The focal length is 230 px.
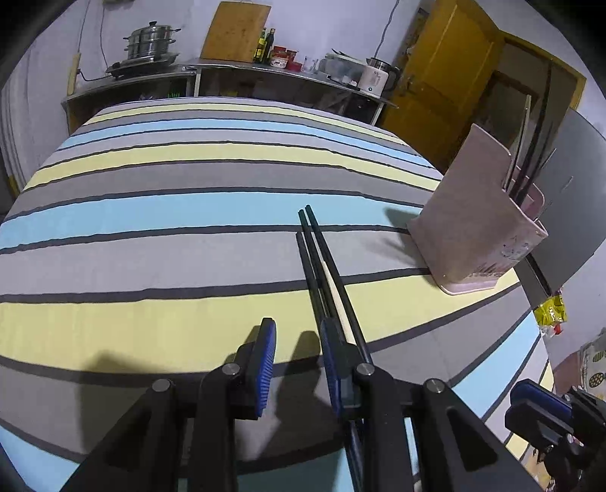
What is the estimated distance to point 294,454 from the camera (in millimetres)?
91

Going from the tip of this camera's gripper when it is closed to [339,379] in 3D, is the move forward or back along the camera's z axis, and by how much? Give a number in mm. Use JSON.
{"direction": "back", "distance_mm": 56}

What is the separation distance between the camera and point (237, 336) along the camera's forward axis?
0.408ft

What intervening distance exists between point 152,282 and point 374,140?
0.487 meters

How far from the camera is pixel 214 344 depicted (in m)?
0.117

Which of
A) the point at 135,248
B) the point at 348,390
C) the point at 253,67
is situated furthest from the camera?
the point at 253,67

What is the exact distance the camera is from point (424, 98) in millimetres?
1117

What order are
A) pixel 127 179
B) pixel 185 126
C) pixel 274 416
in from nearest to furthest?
pixel 274 416, pixel 127 179, pixel 185 126

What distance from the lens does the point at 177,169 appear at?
199 mm

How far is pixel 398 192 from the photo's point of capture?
289mm

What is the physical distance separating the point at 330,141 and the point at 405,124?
4.622 ft

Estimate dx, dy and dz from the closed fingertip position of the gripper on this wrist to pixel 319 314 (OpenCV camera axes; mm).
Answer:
(13, -3, 16)

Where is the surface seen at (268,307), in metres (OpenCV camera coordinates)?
(-0.020, 0.026, 0.141)

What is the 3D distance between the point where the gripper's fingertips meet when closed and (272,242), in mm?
69

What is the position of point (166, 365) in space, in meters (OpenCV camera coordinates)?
(-0.072, 0.054, 0.101)

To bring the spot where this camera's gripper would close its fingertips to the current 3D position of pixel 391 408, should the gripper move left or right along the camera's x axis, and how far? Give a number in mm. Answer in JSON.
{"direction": "right", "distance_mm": 28}

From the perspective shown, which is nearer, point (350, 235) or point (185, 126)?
point (350, 235)

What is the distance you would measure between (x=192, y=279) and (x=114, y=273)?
0.060m

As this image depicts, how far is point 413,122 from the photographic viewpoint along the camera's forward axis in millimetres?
1286

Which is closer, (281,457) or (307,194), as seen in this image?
(281,457)

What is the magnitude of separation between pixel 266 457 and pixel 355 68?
161.9cm

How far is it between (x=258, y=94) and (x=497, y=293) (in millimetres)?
1525

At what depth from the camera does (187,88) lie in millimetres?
752

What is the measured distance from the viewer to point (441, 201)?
19.5cm

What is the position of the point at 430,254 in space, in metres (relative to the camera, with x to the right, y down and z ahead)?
(0.131, -0.010, 0.210)

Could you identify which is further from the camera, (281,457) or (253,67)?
(253,67)

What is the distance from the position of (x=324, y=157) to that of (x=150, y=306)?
268 millimetres
